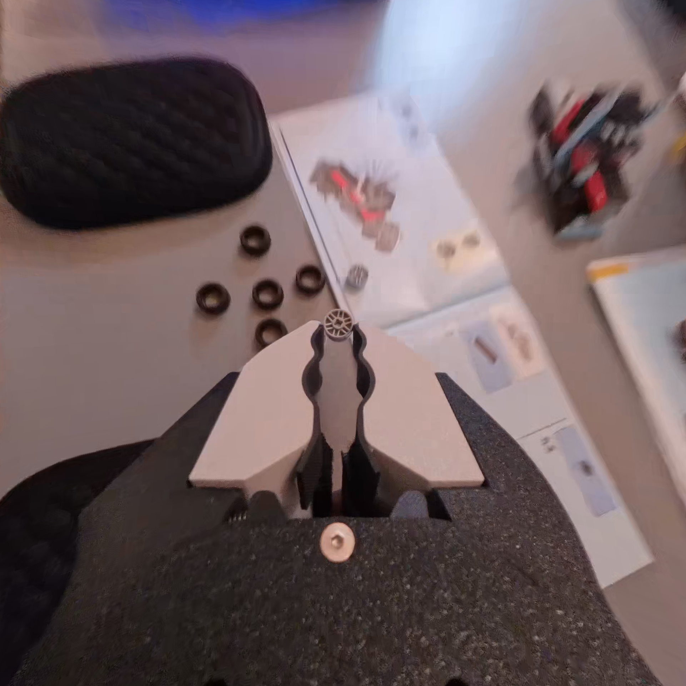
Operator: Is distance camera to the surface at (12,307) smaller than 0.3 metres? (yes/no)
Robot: yes
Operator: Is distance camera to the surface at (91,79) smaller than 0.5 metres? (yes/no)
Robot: yes
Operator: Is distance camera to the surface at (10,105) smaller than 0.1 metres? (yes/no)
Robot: no
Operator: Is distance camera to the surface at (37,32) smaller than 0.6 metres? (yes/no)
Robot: yes
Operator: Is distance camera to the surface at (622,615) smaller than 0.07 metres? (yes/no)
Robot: no
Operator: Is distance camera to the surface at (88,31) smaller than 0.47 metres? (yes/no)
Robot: yes
